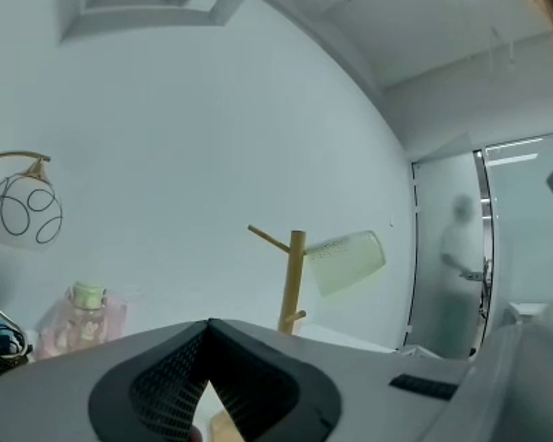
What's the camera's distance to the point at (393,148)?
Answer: Approximately 214.7 centimeters
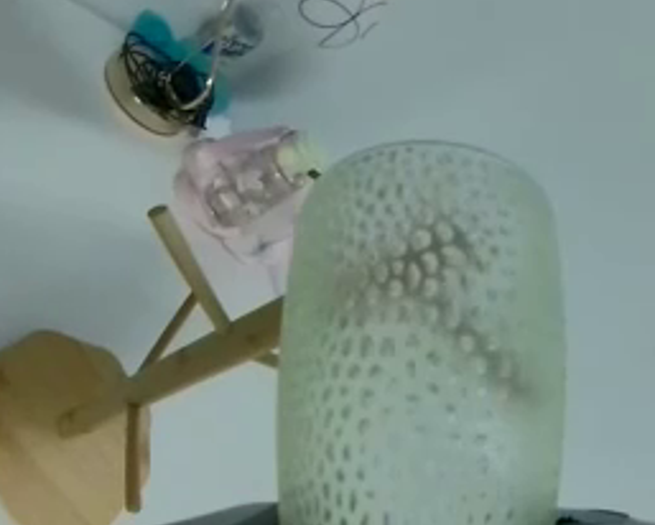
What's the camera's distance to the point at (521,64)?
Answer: Approximately 48.8 centimeters
